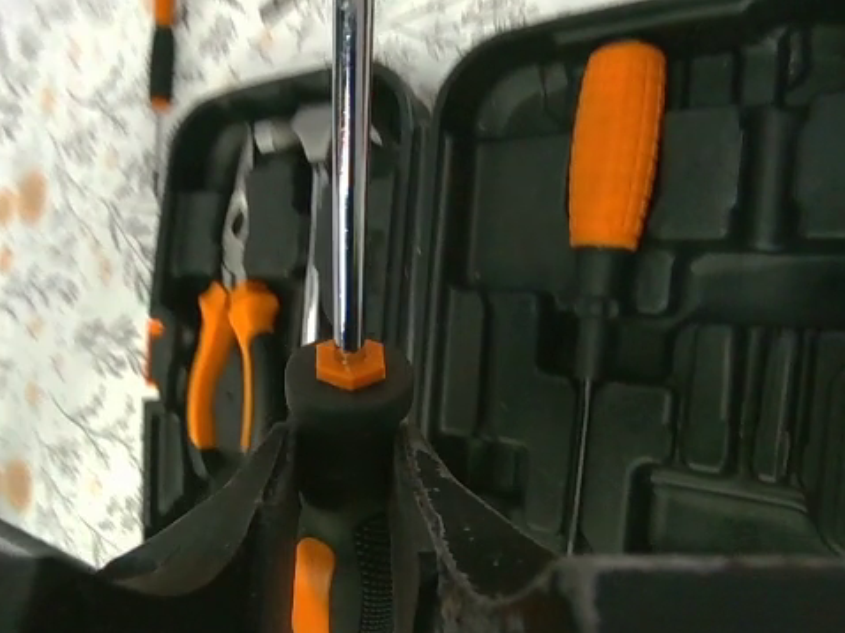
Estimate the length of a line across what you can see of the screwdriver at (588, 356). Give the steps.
Physical size: about 15.7 cm
Endpoints: (565, 541), (628, 41)
Apparent size = sqrt((628 - 565)^2 + (541 - 41)^2) = 504 px
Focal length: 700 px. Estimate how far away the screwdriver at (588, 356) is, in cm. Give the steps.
Depth = focal length * physical size / apparent size = 700 * 15.7 / 504 = 21.8 cm
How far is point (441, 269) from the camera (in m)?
0.249
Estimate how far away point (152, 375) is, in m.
0.342
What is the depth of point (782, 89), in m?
0.200
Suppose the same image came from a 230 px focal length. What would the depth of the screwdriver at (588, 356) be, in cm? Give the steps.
Depth = focal length * physical size / apparent size = 230 * 15.7 / 504 = 7.2 cm
